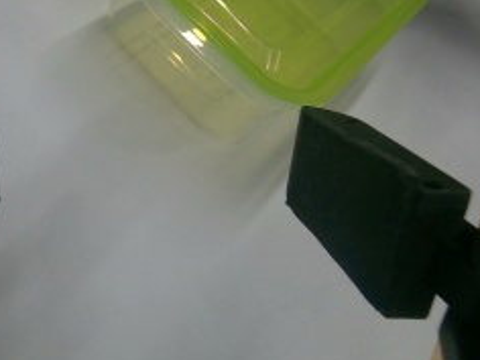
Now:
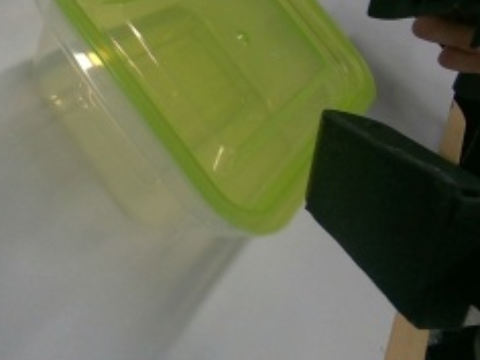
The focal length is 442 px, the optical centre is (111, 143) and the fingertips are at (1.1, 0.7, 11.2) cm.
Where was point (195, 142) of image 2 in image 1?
[256, 56]
